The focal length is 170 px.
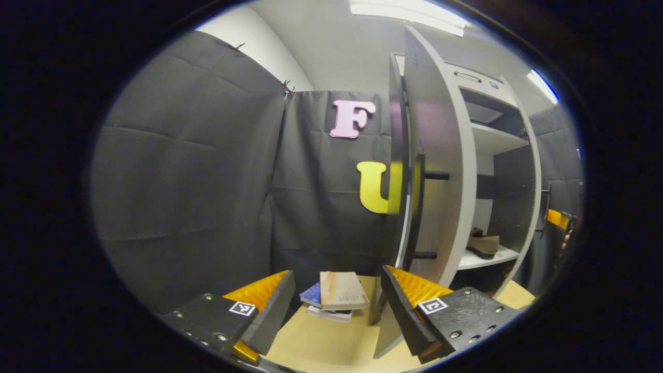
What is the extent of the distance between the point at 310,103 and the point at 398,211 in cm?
110.2

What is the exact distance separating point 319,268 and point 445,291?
1.008 meters

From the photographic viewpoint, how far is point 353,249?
0.941m

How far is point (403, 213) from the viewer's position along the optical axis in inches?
13.84

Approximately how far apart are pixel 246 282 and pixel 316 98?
146.2 cm

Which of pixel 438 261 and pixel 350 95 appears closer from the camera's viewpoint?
pixel 438 261

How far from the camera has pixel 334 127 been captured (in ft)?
3.418

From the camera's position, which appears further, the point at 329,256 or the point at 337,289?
the point at 329,256

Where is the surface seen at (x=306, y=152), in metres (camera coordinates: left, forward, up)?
(0.150, 1.013, 0.265)

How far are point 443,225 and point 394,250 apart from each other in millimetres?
236

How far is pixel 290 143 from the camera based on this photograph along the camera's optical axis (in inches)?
40.09

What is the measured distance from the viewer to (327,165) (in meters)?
1.001

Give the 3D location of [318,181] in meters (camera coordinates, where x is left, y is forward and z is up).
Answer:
(0.071, 0.986, 0.054)

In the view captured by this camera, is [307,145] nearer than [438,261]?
No

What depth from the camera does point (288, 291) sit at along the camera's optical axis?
0.375 ft

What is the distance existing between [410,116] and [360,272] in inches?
39.66

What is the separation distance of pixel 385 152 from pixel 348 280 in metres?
0.861

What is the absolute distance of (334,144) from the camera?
3.357 feet

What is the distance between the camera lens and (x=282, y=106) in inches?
40.56

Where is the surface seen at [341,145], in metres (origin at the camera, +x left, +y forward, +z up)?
(-0.066, 1.020, 0.316)

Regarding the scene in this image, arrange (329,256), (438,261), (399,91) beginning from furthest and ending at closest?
(329,256) → (399,91) → (438,261)

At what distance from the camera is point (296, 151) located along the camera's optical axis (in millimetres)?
1012

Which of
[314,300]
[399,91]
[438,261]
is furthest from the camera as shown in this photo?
[314,300]
